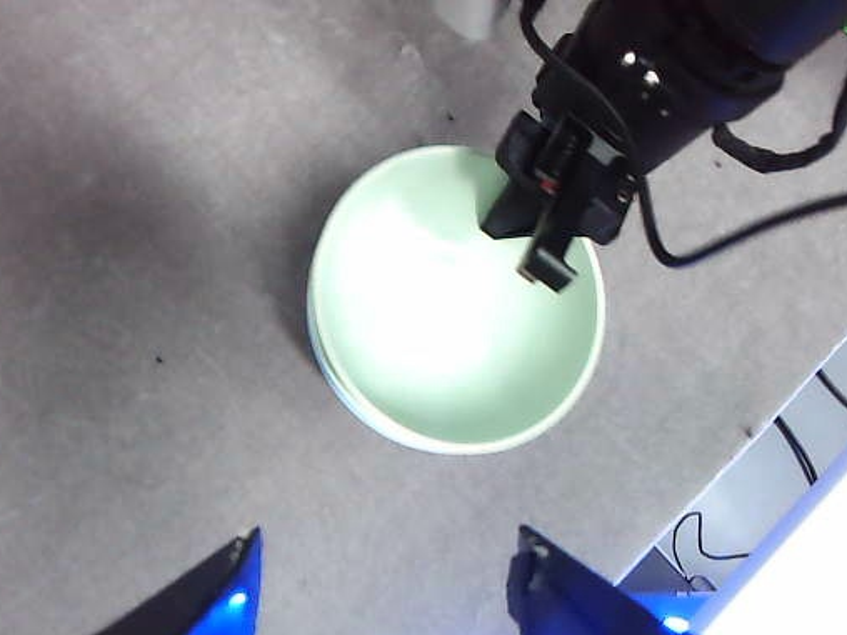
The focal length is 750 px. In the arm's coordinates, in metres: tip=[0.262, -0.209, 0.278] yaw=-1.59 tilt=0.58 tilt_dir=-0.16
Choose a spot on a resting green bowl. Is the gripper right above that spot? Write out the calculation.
Resting green bowl: pixel (459, 357)
Going straight down, the gripper lands at: (340, 565)
Error right in the picture ≈ 0.064 m
Error up in the picture ≈ 0.111 m
Picture right, in the arm's axes = (cos(yaw), sin(yaw)) = (cos(-1.59), sin(-1.59)) = (-0.019, -1.000)
Picture up, in the arm's axes = (-sin(yaw), cos(yaw)) = (1.000, -0.019)
Move = error right · picture right + error up · picture up = 0.064 · (-0.019, -1.000) + 0.111 · (1.000, -0.019) = (0.110, -0.066) m
New position = tip + move = (0.262, -0.209) + (0.110, -0.066) = (0.372, -0.275) m
Length of the move = √(0.110² + (-0.066)²) = 0.128 m
Lined up (within 0.02 m)? 0.128 ≥ 0.02, so no
